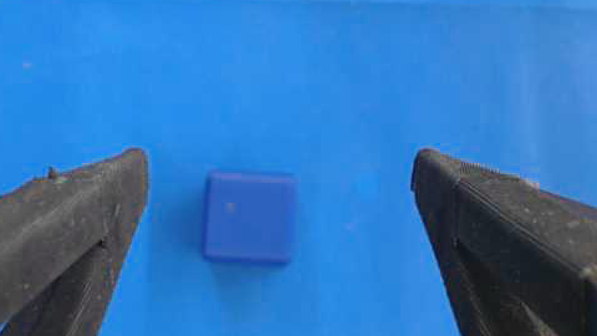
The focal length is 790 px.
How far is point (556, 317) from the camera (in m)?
0.097
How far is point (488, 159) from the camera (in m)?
0.384
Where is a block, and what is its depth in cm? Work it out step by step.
Position in the image: (250, 215)
Endpoints: (202, 215), (295, 220)
Size in pixels = sqrt((295 - 202)^2 + (220 - 215)^2) = 93 px
Physical size ≈ 4.0 cm
Depth = focal length * physical size / size in pixels = 790 * 4.0 / 93 = 34.0 cm
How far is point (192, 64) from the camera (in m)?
0.390
